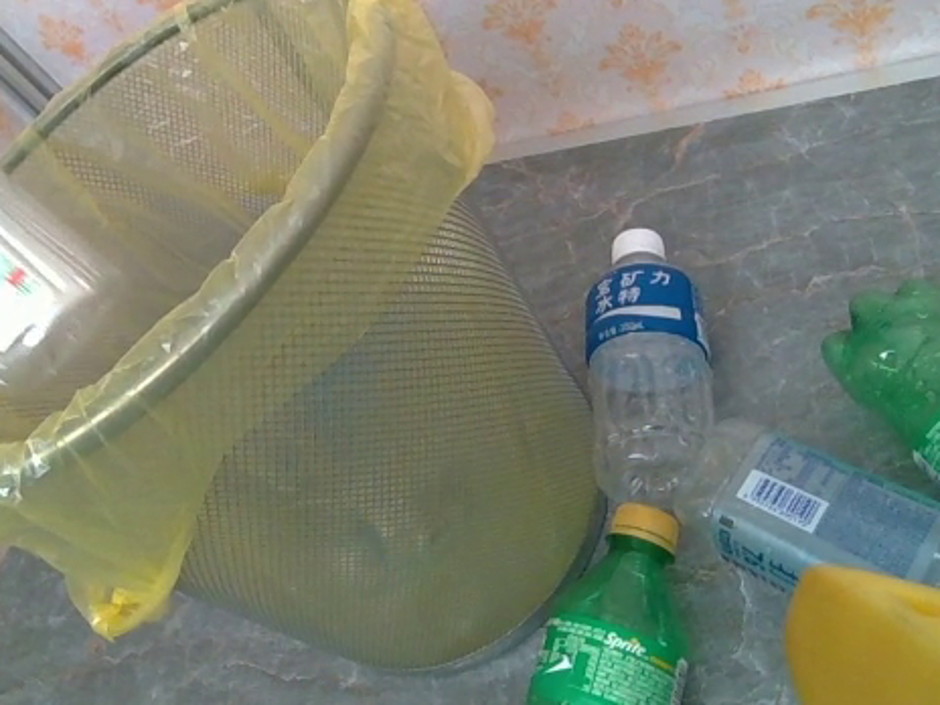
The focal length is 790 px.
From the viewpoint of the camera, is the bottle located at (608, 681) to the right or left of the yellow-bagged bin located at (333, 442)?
Right

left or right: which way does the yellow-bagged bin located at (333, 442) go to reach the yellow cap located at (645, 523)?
Right

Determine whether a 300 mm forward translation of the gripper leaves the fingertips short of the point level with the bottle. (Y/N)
N

